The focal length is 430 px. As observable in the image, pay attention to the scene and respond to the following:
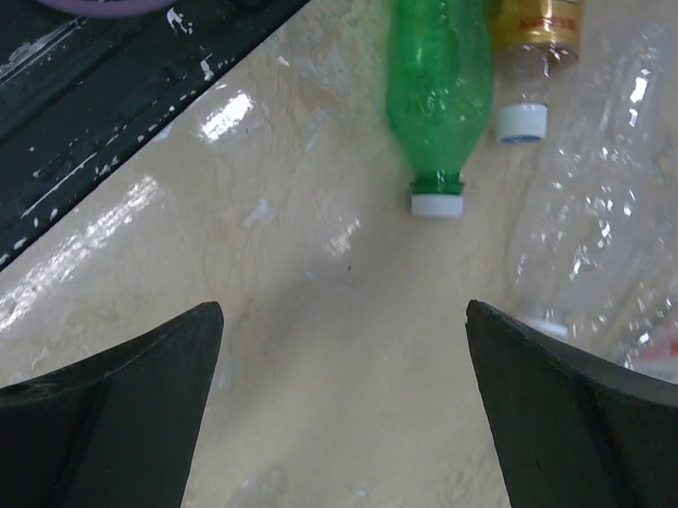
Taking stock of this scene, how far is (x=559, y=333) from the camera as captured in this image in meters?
0.254

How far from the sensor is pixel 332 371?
26.1cm

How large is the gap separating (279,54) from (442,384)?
231 mm

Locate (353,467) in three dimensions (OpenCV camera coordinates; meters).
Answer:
(0.009, 0.135, 0.265)

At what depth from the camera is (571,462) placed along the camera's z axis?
79 mm

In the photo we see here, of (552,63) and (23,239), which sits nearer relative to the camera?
(23,239)

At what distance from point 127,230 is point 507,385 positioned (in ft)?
0.667

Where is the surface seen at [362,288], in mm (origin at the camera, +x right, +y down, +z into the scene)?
(15, 21, 266)

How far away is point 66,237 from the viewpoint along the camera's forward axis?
0.222m

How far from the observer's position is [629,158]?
32.1cm

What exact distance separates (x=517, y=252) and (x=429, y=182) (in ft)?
0.307

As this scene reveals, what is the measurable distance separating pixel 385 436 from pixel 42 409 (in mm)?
240

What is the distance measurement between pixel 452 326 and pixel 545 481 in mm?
195

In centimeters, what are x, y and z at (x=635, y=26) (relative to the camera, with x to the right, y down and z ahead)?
(22.8, -17.5, 32.2)

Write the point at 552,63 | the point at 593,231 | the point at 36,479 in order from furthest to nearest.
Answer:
the point at 593,231 → the point at 552,63 → the point at 36,479

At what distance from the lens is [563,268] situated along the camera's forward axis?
29.5 centimetres

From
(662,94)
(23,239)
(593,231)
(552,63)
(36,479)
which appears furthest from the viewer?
(662,94)

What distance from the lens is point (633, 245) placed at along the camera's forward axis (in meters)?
0.290

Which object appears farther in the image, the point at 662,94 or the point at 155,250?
the point at 662,94

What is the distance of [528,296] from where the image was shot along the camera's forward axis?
278mm

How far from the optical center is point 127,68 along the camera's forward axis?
0.225 meters

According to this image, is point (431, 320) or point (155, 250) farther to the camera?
point (431, 320)

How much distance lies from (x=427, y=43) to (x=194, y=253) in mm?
176
